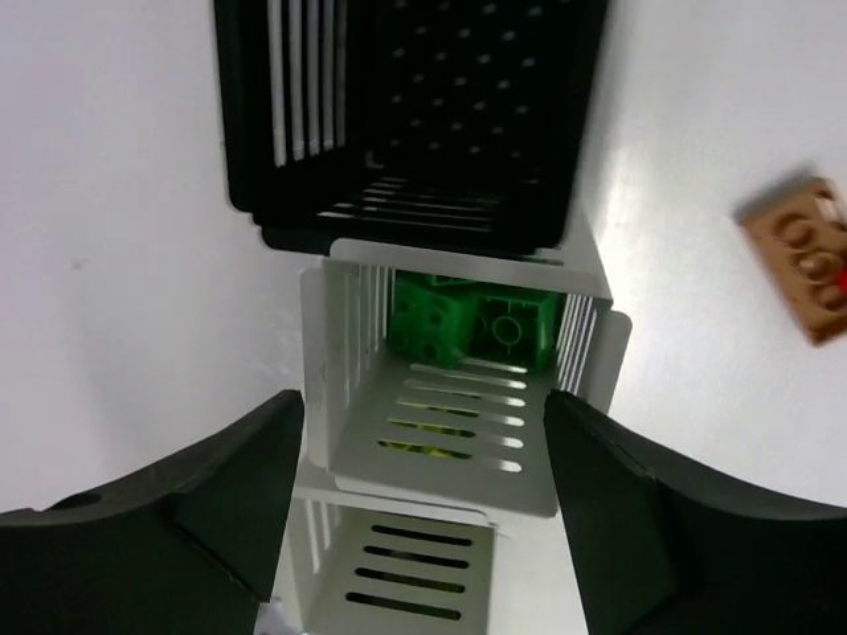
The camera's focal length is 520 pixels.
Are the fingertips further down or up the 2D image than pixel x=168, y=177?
down
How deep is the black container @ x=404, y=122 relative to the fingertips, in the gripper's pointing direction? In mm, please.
124 millimetres
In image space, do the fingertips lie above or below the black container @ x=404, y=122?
below
